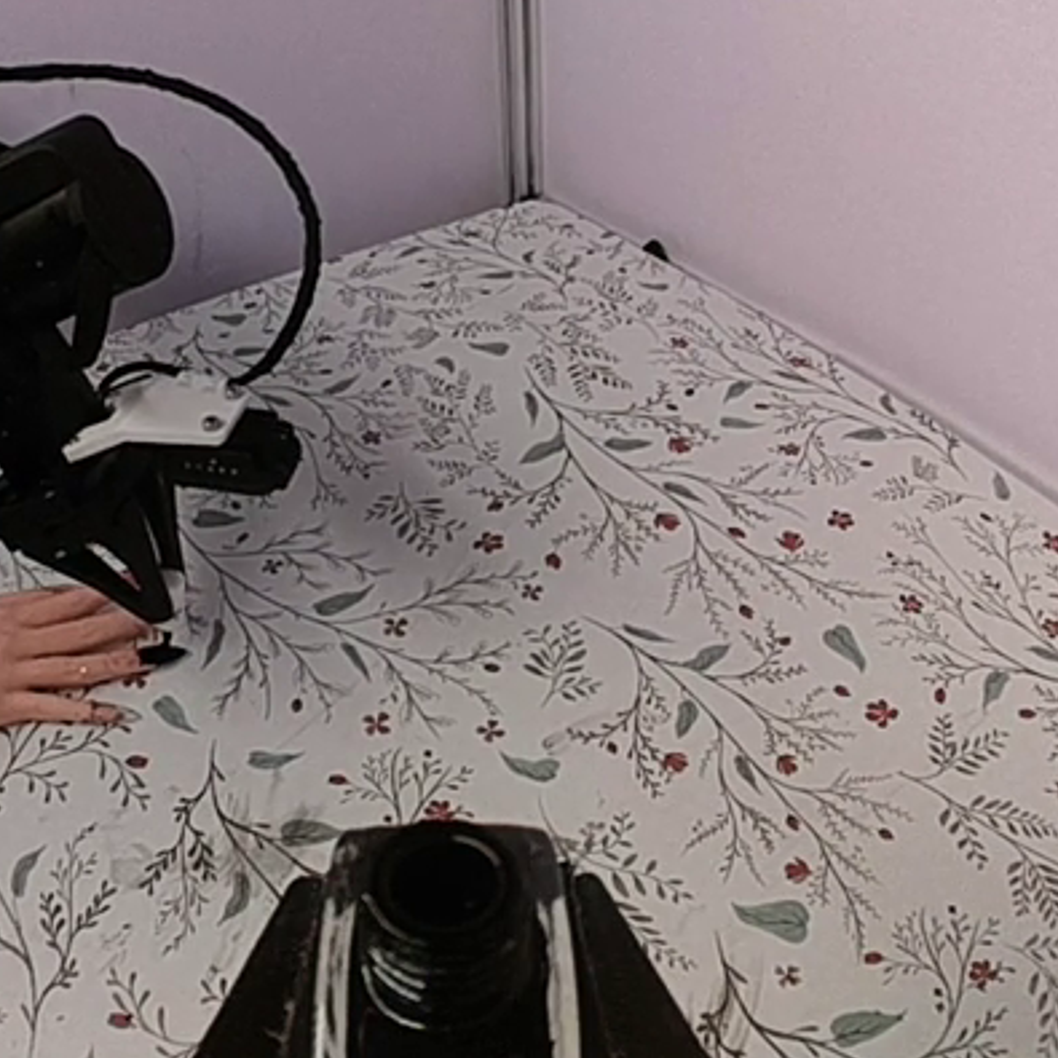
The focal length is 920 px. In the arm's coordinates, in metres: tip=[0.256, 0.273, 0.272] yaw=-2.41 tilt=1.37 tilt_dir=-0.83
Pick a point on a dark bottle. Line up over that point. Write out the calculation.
Dark bottle: pixel (451, 962)
Where the gripper would land: (447, 915)
Gap right in the picture ~ 0.001 m
Gap up in the picture ~ -0.014 m
Picture right, in the arm's axes = (cos(yaw), sin(yaw)) = (cos(-2.41), sin(-2.41)) = (-0.744, -0.668)
Picture up, in the arm's axes = (-sin(yaw), cos(yaw)) = (0.668, -0.744)
Move = gap right * picture right + gap up * picture up = 0.001 * (-0.744, -0.668) + (-0.014) * (0.668, -0.744) = (-0.010, 0.010) m
Goal = tip + move = (0.256, 0.273) + (-0.010, 0.010) = (0.246, 0.283) m
Distance to move = sqrt((-0.010)**2 + 0.010**2) = 0.014 m
Already lined up (within 0.02 m)? 0.014 < 0.02, so yes
